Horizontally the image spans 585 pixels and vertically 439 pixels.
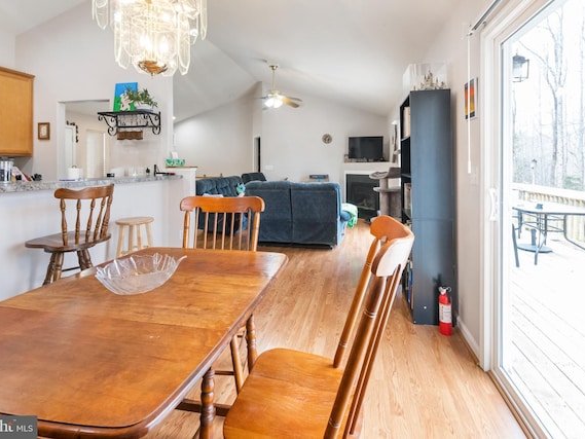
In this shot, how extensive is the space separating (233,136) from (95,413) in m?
9.77

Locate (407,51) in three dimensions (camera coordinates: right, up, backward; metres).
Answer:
(1.18, 1.72, -3.72)

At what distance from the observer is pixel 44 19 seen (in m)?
4.53

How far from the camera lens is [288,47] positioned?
528cm

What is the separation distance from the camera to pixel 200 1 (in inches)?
101

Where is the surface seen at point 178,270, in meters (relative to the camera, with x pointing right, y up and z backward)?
(-0.44, -0.20, -1.41)

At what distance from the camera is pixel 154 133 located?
14.6 ft

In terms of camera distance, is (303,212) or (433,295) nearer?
(433,295)

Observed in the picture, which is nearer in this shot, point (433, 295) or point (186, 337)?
point (186, 337)

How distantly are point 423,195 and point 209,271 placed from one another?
174cm

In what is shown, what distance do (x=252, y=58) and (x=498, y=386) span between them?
6.46 m

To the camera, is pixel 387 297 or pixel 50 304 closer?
pixel 387 297

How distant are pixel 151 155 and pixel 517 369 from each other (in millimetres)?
4226

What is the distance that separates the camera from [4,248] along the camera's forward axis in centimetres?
248

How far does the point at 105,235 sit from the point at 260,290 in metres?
1.95

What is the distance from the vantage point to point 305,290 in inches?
136

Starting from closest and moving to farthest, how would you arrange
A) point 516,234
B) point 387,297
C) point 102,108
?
point 387,297
point 516,234
point 102,108

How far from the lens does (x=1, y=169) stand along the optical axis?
2.69 metres

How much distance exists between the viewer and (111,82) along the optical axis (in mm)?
4453

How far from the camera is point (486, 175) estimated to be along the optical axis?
78.8 inches

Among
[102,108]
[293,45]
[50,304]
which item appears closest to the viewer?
[50,304]

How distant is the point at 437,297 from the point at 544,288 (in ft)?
2.78

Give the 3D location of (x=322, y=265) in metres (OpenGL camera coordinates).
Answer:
(0.36, -0.55, -4.33)
